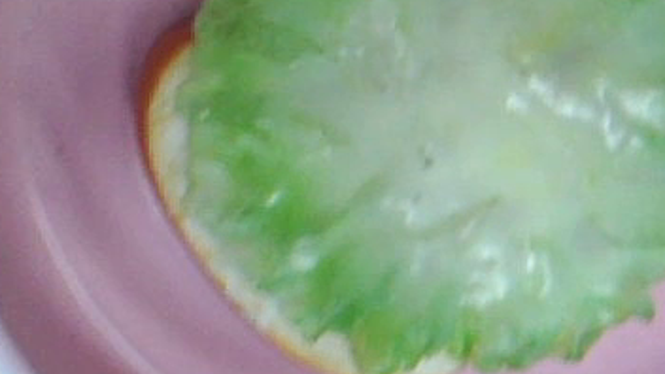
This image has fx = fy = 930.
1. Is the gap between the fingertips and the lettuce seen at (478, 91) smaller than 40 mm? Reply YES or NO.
NO
